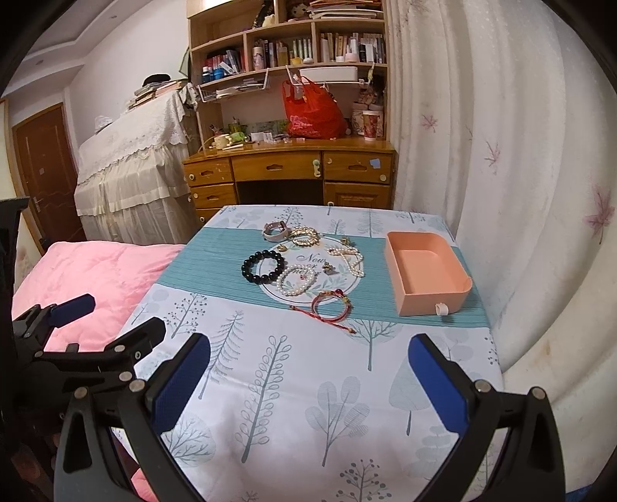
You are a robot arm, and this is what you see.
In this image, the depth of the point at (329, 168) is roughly 43.0 in.
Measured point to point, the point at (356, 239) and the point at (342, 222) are 3.3 in apart.
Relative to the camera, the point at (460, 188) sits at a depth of 20.4 in.
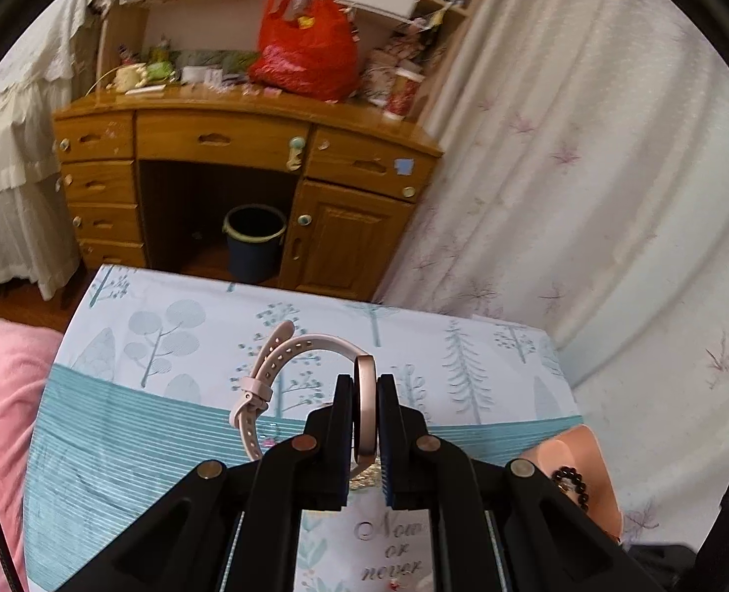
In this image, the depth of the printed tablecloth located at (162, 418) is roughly 7.9 in.
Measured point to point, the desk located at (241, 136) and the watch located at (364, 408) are 30.2 in apart.
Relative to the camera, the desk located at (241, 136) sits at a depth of 25.5 in.
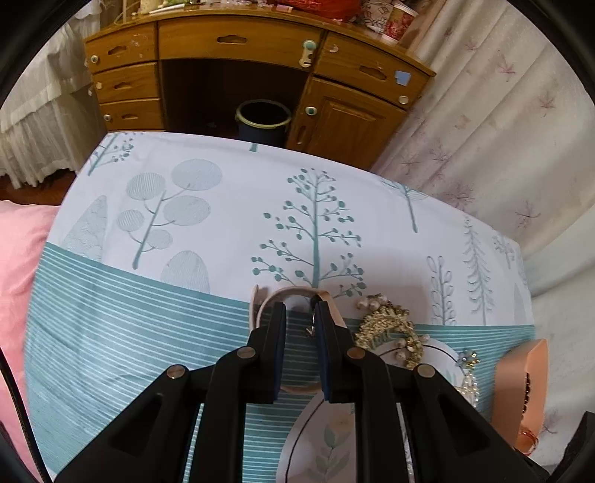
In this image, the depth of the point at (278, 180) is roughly 7.4 in.
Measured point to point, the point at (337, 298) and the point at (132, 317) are 5.7 in apart.
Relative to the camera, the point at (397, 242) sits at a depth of 7.6 in.
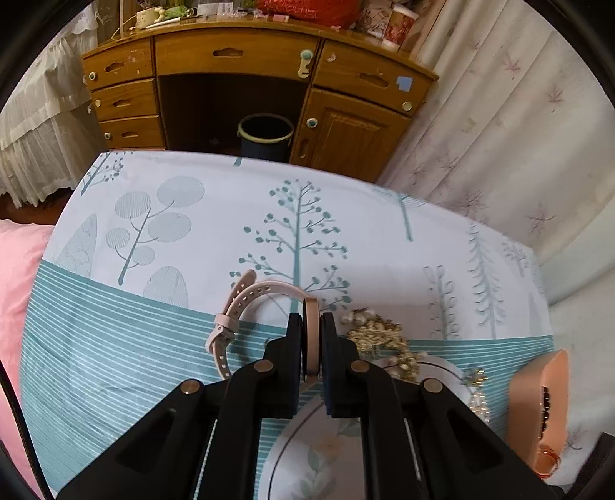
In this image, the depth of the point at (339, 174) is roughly 33.9 in.
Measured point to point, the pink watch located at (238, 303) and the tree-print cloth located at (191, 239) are 2.6 in apart.
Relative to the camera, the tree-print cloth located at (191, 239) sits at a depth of 6.3 in.
